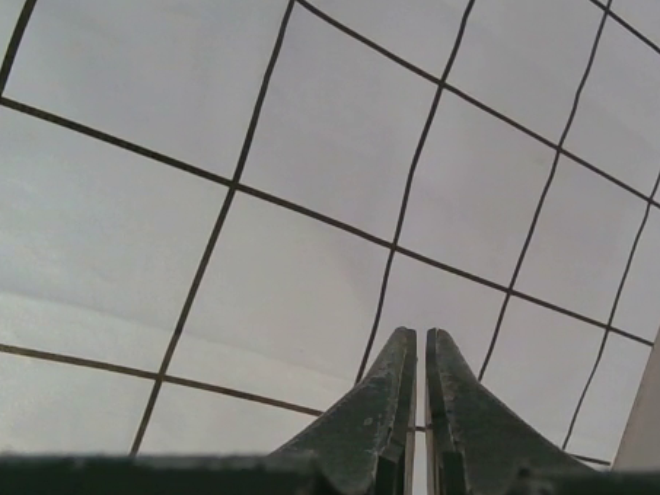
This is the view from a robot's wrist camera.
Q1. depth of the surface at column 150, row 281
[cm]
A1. 25.7

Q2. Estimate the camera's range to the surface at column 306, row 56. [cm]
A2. 26.8

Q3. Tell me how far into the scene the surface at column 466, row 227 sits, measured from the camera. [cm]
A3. 31.0

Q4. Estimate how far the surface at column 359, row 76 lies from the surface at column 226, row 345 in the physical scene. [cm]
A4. 12.9

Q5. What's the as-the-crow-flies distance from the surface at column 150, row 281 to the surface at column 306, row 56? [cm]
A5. 11.1

